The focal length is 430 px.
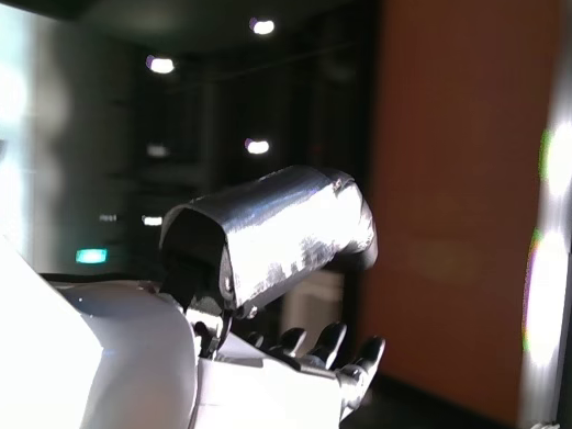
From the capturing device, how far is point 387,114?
1.977 feet

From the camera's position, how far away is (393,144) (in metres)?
0.594

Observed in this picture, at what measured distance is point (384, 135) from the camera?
1.981 feet

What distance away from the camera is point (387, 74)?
60.6cm
